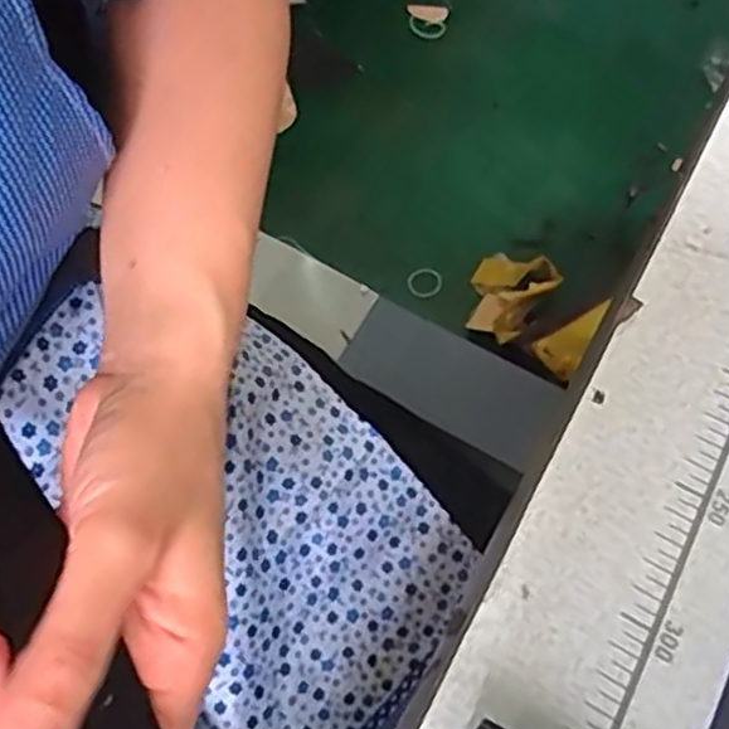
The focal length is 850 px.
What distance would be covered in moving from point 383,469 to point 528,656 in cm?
18.3

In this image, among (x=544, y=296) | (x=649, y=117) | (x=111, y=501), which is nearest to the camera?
(x=111, y=501)

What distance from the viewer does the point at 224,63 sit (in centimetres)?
31.9

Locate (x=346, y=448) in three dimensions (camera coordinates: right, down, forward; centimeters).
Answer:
(-0.9, 4.3, 44.8)

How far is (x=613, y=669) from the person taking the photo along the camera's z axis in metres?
0.28

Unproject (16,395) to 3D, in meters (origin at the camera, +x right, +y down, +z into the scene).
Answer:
(-0.143, 0.012, 0.351)

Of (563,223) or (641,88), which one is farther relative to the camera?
(641,88)

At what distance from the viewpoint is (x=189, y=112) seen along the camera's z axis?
0.31 m

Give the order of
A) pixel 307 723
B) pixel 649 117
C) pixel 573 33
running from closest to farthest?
pixel 307 723, pixel 649 117, pixel 573 33

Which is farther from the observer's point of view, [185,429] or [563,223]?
[563,223]

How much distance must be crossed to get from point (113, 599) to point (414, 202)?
1.09 meters

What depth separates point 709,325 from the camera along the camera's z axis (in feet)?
1.08

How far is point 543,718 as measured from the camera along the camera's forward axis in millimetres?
276

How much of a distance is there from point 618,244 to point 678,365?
0.91 meters

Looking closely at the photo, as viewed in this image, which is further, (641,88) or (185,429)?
(641,88)

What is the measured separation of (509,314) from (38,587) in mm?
919

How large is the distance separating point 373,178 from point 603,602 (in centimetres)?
105.3

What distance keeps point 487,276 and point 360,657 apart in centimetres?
79.7

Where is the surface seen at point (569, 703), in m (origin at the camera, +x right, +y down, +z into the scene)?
(0.064, 0.105, 0.278)

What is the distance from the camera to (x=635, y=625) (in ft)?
0.94

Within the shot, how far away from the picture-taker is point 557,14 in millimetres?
1482

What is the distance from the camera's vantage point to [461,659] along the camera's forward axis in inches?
11.19

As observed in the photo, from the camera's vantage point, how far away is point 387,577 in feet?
1.50
